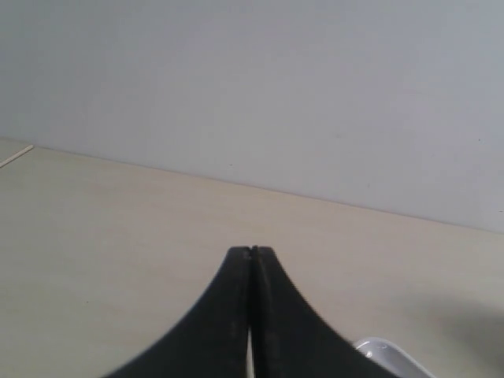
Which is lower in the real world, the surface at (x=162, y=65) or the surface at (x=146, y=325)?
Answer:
the surface at (x=146, y=325)
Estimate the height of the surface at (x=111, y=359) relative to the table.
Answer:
0.0cm
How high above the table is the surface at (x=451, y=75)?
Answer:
25.5cm
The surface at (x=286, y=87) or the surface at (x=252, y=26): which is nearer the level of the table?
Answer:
the surface at (x=286, y=87)
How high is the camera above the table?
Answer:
29.7cm
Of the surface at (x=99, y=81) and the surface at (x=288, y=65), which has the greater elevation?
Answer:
the surface at (x=288, y=65)
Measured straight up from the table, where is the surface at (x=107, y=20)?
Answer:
23.7cm
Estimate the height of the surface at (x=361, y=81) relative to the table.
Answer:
22.1cm
